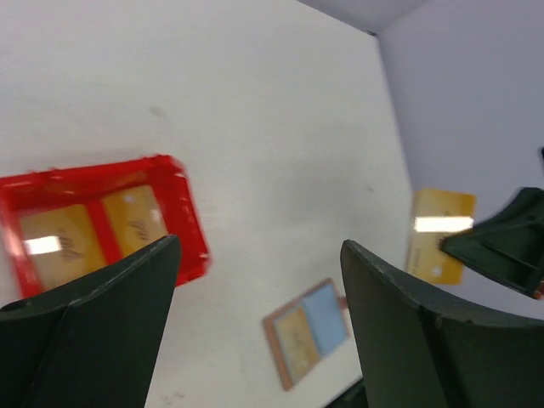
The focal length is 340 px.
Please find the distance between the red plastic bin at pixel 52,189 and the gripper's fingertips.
0.213 meters
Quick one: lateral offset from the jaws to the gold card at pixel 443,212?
Right 0.162 meters
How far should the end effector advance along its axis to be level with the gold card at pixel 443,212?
0.111 meters
